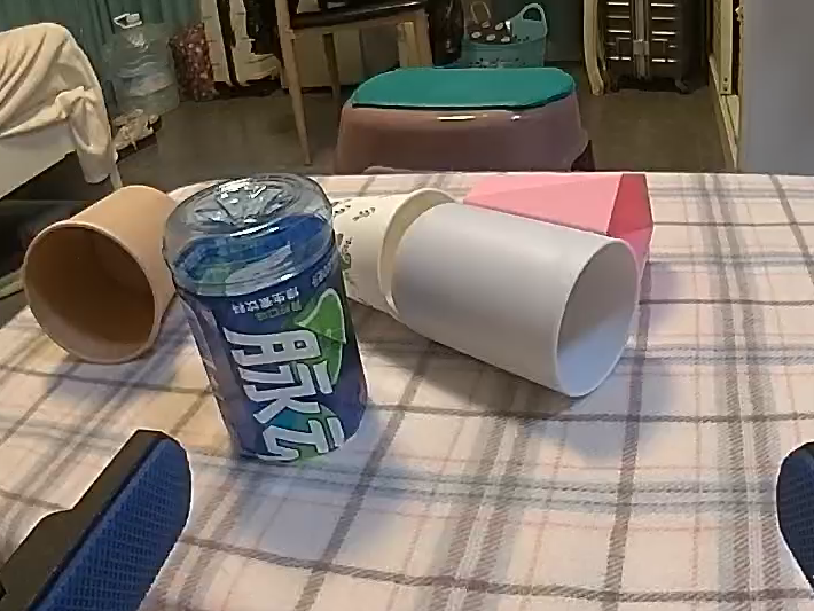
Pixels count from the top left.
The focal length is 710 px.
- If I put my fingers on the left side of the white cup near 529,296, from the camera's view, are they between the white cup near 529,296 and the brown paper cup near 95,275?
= yes
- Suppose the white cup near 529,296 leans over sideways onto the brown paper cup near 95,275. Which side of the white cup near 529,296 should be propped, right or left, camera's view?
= left
